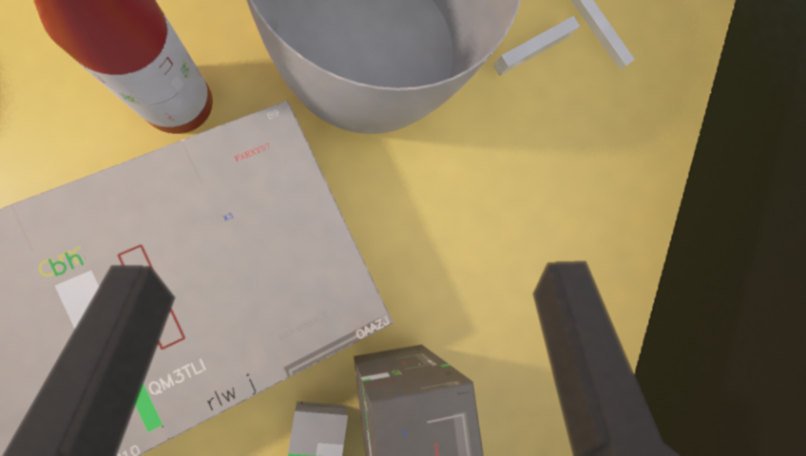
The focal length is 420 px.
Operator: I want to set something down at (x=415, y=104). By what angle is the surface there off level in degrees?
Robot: 87
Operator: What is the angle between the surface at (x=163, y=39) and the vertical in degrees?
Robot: 0
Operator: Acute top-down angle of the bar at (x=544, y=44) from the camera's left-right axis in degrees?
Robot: 32
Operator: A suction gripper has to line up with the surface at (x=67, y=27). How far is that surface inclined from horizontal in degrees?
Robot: 70
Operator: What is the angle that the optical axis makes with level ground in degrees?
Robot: 78
